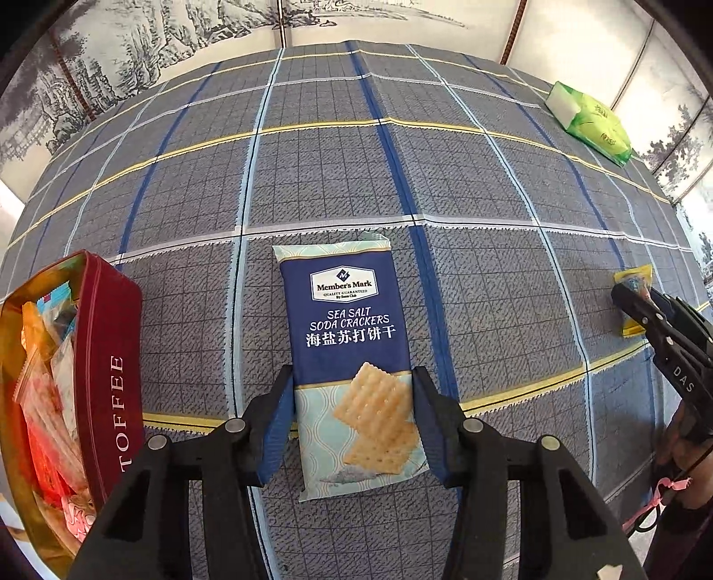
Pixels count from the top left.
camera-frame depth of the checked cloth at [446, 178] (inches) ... 6.8
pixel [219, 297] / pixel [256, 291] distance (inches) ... 0.9
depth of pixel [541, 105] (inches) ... 10.0
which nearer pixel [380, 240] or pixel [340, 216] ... pixel [380, 240]
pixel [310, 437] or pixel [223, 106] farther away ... pixel [223, 106]
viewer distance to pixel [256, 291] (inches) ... 5.5
